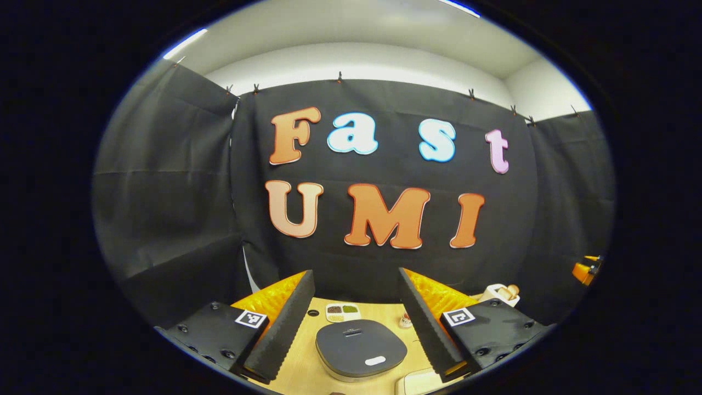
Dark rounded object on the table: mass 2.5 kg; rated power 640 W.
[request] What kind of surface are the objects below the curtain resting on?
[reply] A light wooden-looking tabletop
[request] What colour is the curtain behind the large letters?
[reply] The curtain is black.
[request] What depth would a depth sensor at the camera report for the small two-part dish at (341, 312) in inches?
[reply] approximately 26.5 inches
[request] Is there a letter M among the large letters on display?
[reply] Yes, there is.
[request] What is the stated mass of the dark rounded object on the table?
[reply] The stated mass of the dark rounded object is 2.5 kg.
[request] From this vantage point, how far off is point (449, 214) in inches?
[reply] approximately 28.2 inches
